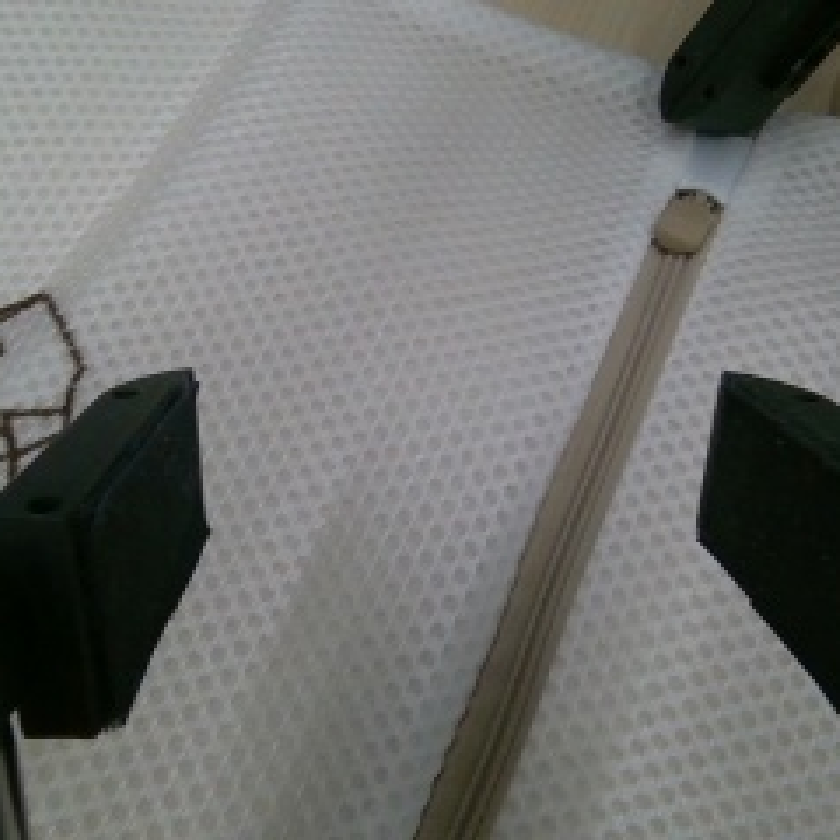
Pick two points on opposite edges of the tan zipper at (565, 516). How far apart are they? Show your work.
True size ≈ 1.1 cm
Endpoints: (543, 508), (596, 528)
Apparent size = √((596 - 543)² + (528 - 508)²) = 57 px
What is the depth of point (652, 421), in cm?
15.9
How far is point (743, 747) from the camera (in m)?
0.13
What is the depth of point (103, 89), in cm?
18.4
